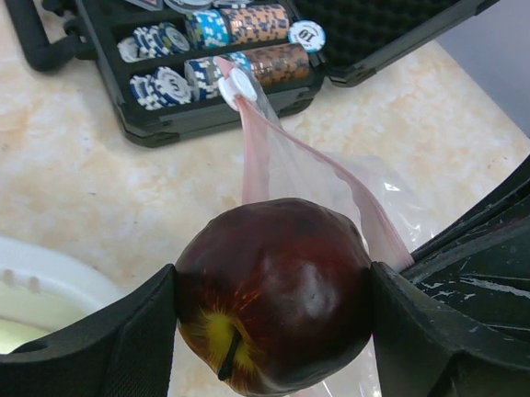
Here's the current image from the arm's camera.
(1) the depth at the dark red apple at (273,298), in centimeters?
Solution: 11.6 cm
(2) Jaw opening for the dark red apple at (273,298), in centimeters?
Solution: 6.4 cm
